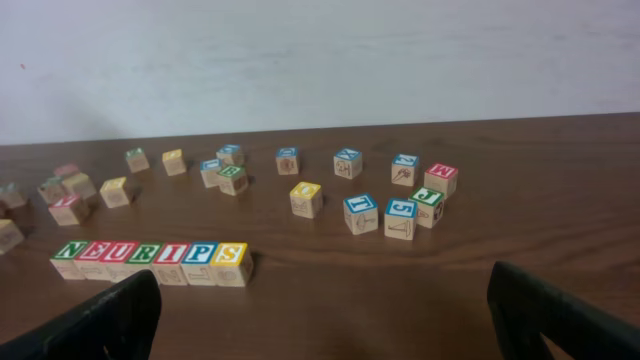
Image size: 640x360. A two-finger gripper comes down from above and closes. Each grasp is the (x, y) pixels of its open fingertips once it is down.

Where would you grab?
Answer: [[272, 168], [306, 164]]

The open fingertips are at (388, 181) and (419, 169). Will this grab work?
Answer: Yes

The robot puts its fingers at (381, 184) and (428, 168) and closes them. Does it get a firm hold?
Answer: Yes

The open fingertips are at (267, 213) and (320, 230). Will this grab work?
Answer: No

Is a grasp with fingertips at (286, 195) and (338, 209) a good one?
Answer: Yes

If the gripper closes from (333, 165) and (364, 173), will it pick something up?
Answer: Yes

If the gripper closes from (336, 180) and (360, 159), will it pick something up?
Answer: Yes

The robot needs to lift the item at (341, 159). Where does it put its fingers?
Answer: [[336, 178], [366, 163]]

